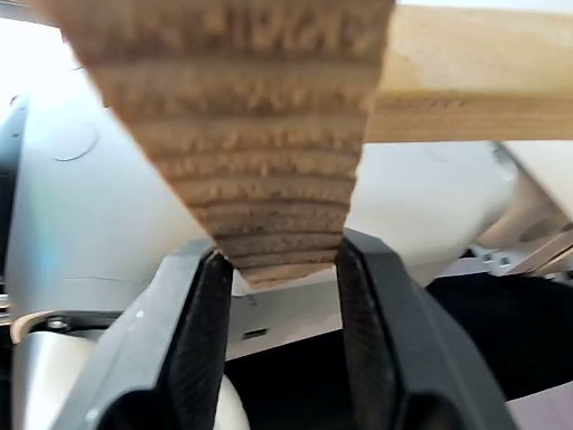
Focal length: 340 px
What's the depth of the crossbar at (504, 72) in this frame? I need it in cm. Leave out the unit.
8.7
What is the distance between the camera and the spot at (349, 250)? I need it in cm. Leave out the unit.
8.1
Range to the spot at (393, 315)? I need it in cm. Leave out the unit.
6.1
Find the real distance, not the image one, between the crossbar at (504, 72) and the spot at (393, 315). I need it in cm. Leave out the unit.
7.1
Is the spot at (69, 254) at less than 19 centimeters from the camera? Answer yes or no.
yes
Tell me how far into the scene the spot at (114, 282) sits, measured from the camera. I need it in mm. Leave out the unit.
137
